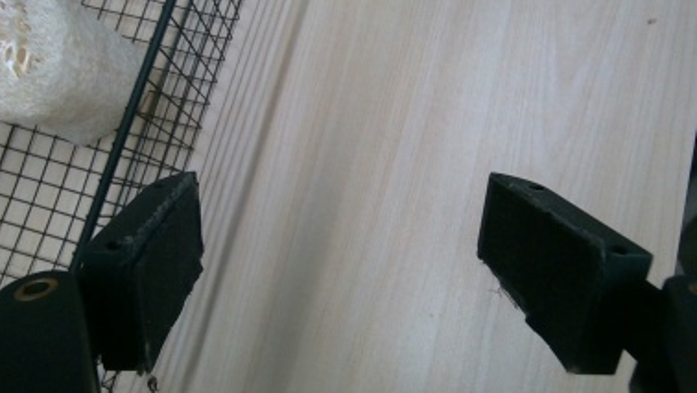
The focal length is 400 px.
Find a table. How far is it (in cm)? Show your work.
Position in the image: (430, 89)
Endpoints: (198, 171), (686, 171)
Size in the image = 686 - 198 = 488 px
Real size ≈ 25.5 cm
Depth = focal length * real size / size in the image = 400 * 25.5 / 488 = 20.9 cm
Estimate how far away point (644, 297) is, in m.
0.064
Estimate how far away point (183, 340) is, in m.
0.204
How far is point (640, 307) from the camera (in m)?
0.065
